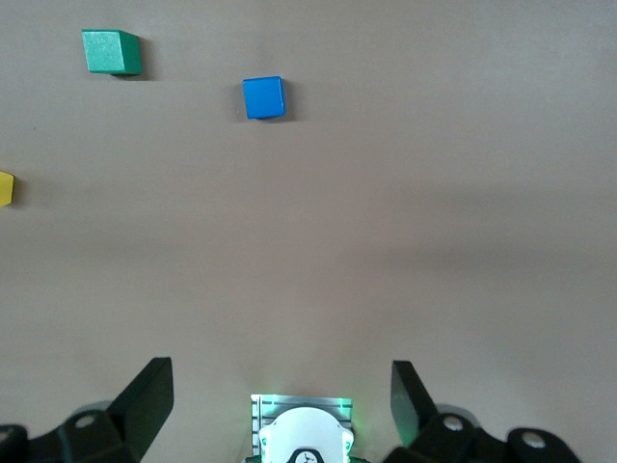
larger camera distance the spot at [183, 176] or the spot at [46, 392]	the spot at [46, 392]
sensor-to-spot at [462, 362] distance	688 millimeters
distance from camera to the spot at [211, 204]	591 millimeters
